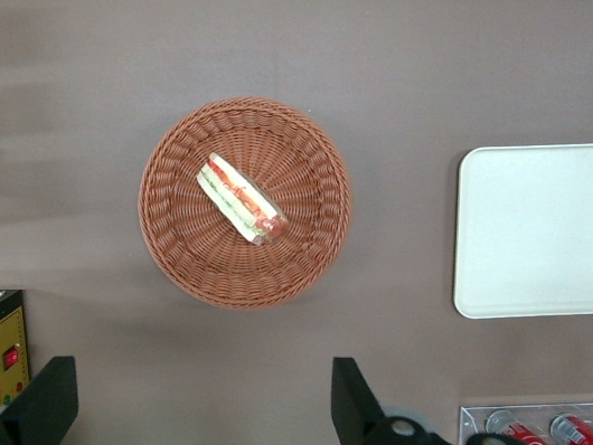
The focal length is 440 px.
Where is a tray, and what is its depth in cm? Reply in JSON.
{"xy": [526, 197], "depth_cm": 62.4}
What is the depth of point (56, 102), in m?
0.596
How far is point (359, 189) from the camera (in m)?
0.625
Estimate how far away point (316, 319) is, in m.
0.654
